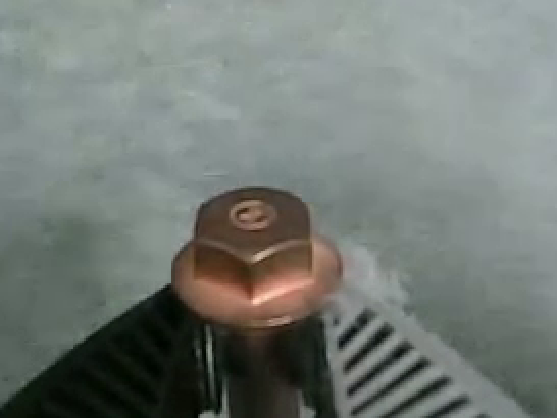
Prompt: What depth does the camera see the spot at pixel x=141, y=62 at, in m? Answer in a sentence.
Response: The z-distance from the camera to the spot at pixel x=141, y=62 is 0.356 m.

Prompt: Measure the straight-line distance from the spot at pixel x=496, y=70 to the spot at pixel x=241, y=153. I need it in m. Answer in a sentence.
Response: The distance from the spot at pixel x=496, y=70 to the spot at pixel x=241, y=153 is 0.120 m.

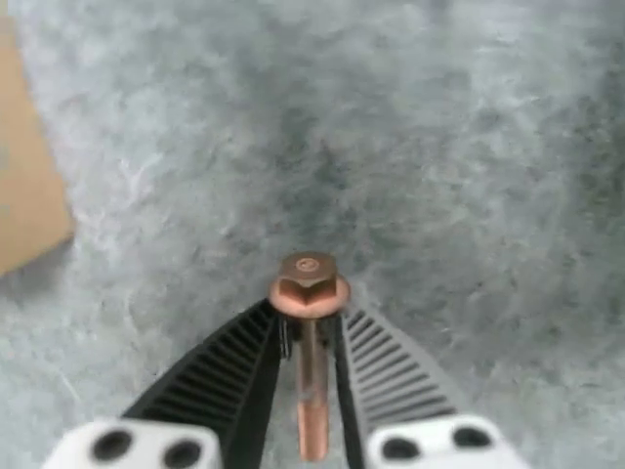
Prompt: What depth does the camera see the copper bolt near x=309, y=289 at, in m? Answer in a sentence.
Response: The z-distance from the camera to the copper bolt near x=309, y=289 is 0.118 m.

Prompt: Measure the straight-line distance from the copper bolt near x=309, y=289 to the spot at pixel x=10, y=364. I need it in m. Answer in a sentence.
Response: The distance from the copper bolt near x=309, y=289 to the spot at pixel x=10, y=364 is 0.188 m.

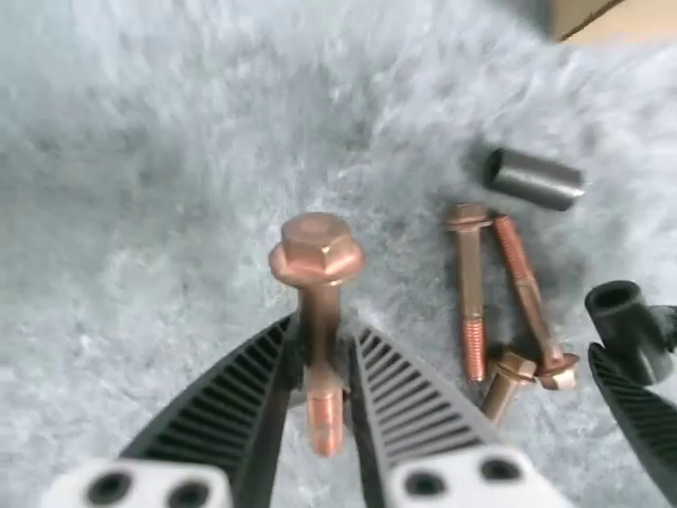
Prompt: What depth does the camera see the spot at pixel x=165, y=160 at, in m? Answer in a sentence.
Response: The z-distance from the camera to the spot at pixel x=165, y=160 is 0.197 m.

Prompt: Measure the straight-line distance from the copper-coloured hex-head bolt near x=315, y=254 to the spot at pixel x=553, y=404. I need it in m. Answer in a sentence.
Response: The distance from the copper-coloured hex-head bolt near x=315, y=254 to the spot at pixel x=553, y=404 is 0.158 m.

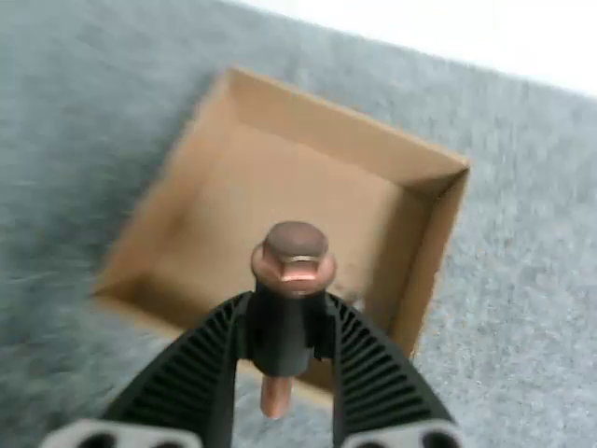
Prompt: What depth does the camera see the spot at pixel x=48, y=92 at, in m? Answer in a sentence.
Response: The z-distance from the camera to the spot at pixel x=48, y=92 is 0.294 m.

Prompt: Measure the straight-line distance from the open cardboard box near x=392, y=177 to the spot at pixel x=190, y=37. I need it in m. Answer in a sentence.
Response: The distance from the open cardboard box near x=392, y=177 to the spot at pixel x=190, y=37 is 0.189 m.

